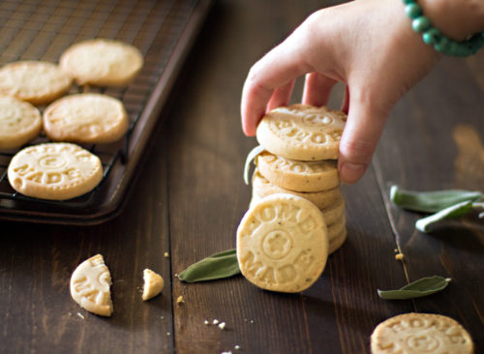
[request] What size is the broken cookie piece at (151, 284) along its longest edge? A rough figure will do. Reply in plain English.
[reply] The real-world length of the broken cookie piece at (151, 284) comes to approximately 2 centimetres.
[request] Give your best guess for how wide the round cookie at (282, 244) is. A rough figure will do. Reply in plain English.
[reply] A grasp on the round cookie at (282, 244) requires a jaw opening of about 6 centimetres.
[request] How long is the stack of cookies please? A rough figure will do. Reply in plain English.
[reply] The real-world length of the stack of cookies comes to approximately 10 centimetres.
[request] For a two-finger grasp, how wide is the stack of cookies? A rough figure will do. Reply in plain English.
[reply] The real-world width of the stack of cookies is close to 6 centimetres.
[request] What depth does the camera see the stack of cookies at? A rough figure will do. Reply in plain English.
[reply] The distance between the lens and the stack of cookies is 57 centimetres.
